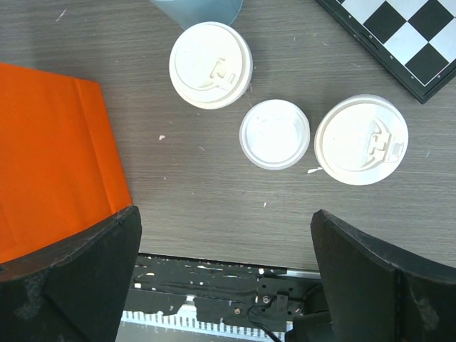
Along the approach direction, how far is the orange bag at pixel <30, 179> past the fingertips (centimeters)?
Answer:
Around 11.9 cm.
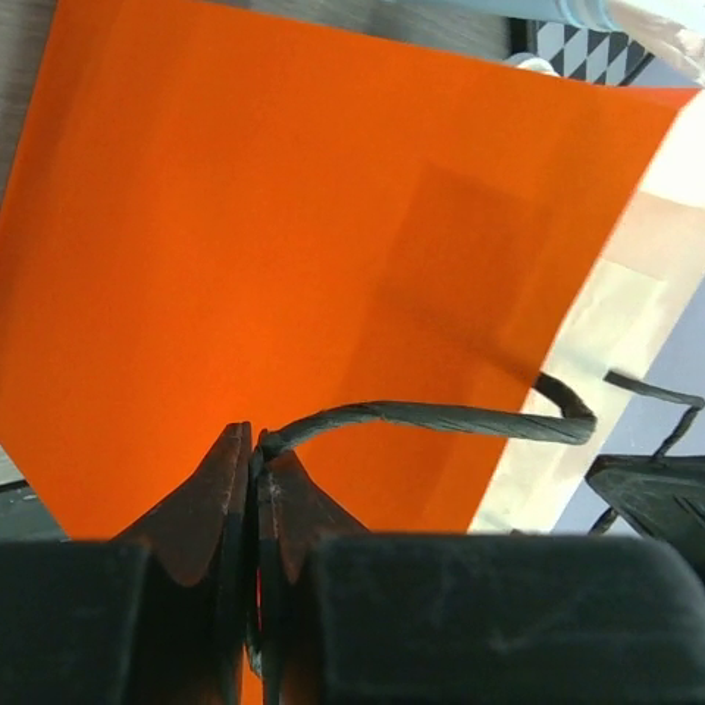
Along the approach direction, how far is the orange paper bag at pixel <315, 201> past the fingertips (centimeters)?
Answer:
Around 6.6 cm.
